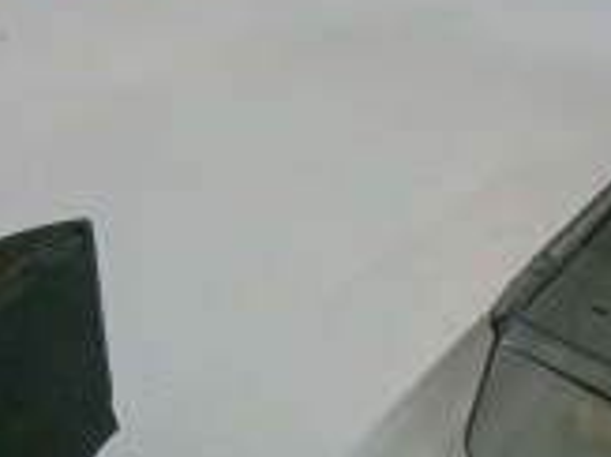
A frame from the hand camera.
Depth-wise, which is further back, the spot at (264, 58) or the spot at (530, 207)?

spot at (264, 58)

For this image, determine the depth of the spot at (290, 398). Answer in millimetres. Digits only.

206

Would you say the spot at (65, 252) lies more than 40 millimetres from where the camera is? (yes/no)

yes

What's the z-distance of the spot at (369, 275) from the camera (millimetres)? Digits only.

251

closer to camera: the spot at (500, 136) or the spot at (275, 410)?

spot at (275, 410)

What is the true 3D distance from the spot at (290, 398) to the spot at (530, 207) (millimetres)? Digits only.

135

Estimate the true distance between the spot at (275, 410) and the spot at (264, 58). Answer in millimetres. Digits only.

210

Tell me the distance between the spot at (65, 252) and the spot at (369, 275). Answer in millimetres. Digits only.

172

